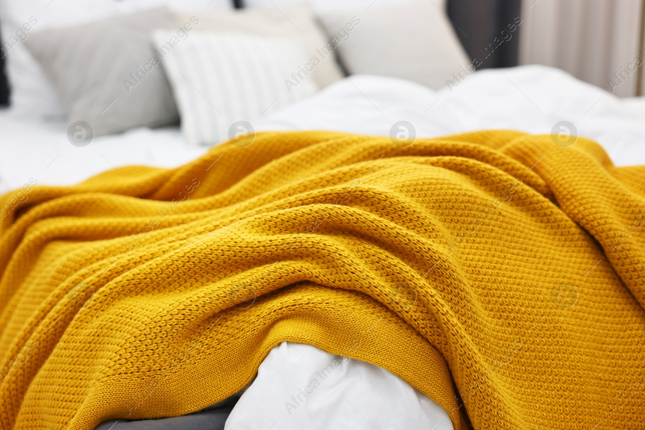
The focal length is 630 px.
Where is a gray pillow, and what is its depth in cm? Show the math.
Position in the image: (108, 71)
Opposite edges: (30, 35), (174, 102)
Size in the image = √((174 - 30)² + (102 - 35)²) = 159 px
True size ≈ 47.1 cm
Distance = focal length × true size / size in the image = 630 × 47.1 / 159 = 186.6 cm
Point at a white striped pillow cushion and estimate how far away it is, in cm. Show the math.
Position in the image: (229, 78)
Opposite edges: (170, 81), (309, 76)
Size in the image = √((309 - 170)² + (81 - 76)²) = 139 px
True size ≈ 40.9 cm
Distance = focal length × true size / size in the image = 630 × 40.9 / 139 = 185.4 cm
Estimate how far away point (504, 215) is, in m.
1.169
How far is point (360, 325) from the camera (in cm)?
103.7
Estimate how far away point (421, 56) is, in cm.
220.7
